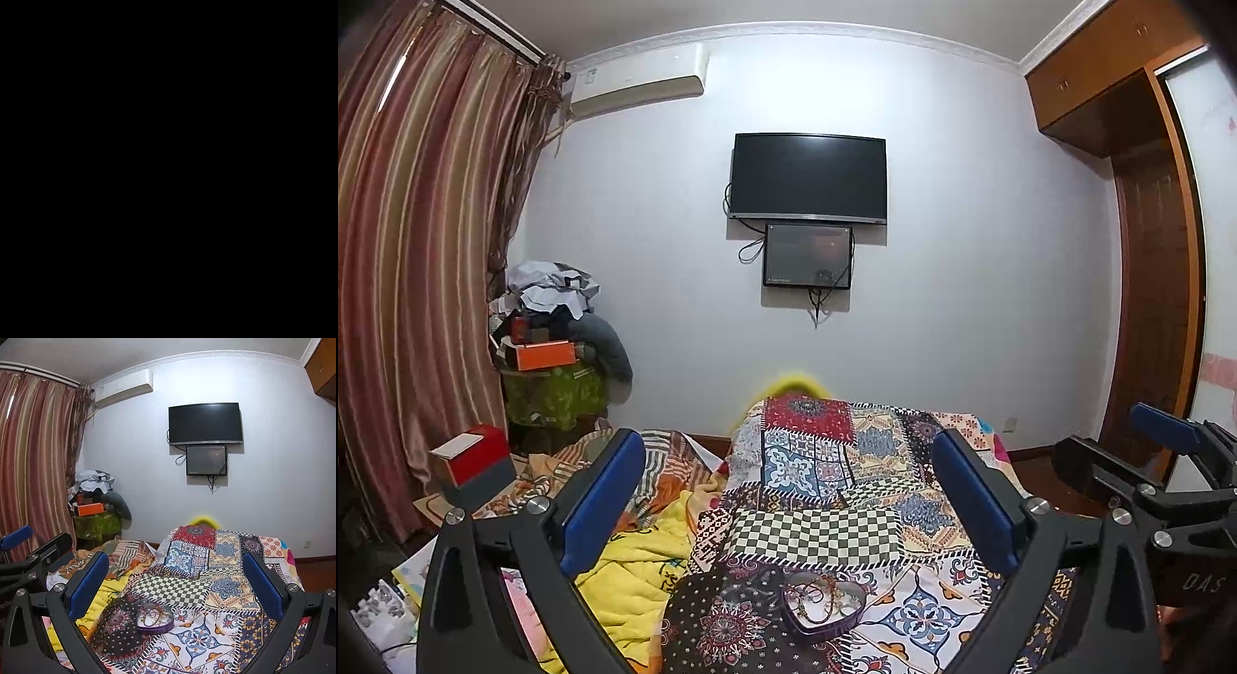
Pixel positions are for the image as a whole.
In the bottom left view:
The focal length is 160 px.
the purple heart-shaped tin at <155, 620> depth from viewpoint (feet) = 1
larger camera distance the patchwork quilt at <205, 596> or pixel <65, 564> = pixel <65, 564>
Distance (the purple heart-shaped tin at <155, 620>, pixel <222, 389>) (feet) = 6
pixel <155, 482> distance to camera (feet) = 6
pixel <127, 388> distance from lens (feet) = 5
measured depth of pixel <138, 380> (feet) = 5
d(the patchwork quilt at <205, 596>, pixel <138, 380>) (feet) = 7
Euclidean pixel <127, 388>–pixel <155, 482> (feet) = 4
